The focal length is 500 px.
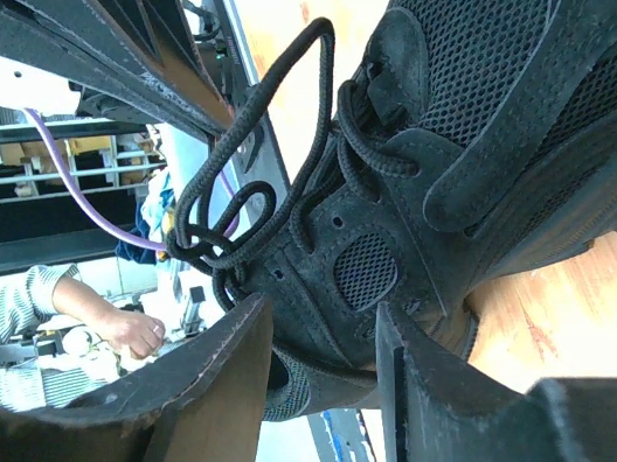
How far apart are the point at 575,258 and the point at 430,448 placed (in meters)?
0.14

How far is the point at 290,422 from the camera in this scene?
0.54 meters

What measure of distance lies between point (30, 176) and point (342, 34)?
5.44 m

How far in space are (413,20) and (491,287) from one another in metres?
0.13

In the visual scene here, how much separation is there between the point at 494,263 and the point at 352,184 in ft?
0.18

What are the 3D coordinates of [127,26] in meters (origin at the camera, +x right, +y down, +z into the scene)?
(-0.062, -0.070, 0.178)

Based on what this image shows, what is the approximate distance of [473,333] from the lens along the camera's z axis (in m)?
0.23

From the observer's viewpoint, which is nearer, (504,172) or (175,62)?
(504,172)

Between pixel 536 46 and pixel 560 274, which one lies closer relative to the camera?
pixel 536 46

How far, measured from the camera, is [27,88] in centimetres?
41.1

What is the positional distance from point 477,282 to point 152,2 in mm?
162

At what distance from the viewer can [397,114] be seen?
0.14 metres

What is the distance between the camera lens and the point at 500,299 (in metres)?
0.21

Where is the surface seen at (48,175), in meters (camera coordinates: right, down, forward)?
(-2.525, -0.538, 5.063)

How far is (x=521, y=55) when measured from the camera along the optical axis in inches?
4.11

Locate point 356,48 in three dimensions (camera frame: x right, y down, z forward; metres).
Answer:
(0.028, -0.105, 0.289)

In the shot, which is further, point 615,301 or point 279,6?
point 279,6

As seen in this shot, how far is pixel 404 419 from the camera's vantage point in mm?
82

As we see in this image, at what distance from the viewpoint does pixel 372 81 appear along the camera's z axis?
0.15 metres

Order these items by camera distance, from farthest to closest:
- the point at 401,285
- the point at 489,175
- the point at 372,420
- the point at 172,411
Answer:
the point at 372,420 > the point at 401,285 > the point at 489,175 > the point at 172,411

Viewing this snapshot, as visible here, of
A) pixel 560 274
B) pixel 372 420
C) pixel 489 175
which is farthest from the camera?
pixel 372 420

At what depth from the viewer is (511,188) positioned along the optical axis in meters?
0.12

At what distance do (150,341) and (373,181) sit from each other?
98.6 cm
